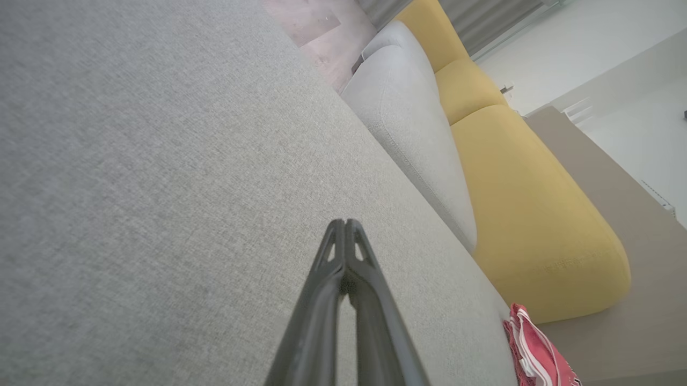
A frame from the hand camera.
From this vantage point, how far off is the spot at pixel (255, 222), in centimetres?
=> about 16.7 centimetres
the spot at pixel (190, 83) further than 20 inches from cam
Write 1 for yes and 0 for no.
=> 0
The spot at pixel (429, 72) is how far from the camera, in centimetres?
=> about 182.3 centimetres
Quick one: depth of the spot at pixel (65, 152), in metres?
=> about 0.110 metres
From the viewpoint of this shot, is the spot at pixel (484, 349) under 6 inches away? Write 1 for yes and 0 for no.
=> 0
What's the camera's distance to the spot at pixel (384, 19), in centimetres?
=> about 308.5 centimetres
